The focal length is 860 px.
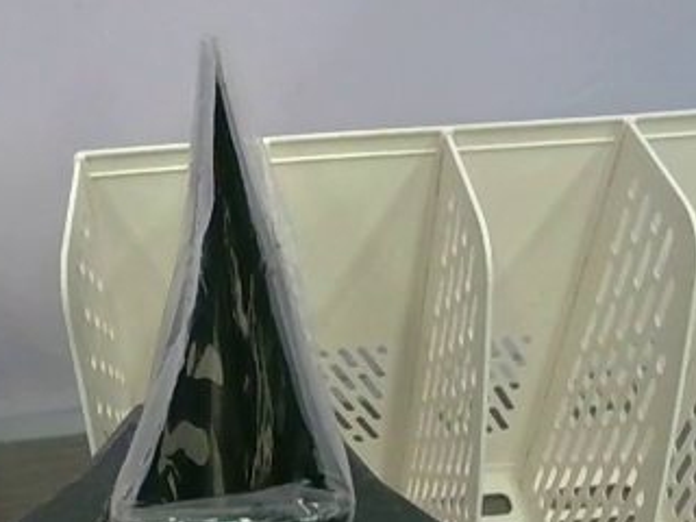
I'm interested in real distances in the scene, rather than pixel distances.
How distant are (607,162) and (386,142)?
101 mm

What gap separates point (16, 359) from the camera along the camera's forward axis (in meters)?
0.574

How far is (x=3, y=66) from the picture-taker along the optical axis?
446 mm

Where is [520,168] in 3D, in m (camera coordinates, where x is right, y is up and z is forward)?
(0.077, 0.041, 0.401)

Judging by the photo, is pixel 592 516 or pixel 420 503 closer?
pixel 592 516

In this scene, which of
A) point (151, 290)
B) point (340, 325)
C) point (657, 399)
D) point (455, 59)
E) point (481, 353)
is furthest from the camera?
point (455, 59)

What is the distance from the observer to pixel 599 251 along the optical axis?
0.424 m

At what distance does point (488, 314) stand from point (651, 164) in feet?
0.330

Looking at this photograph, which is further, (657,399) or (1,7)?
(1,7)

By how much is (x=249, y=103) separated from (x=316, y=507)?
1.364 ft

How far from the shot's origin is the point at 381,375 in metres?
0.486

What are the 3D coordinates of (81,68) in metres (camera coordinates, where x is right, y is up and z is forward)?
(-0.144, 0.104, 0.457)

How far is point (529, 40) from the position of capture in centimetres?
50.5

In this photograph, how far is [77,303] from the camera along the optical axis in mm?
325

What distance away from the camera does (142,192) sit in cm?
38.2

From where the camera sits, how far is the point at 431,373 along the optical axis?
45.0 centimetres

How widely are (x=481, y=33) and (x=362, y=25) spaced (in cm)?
6.9
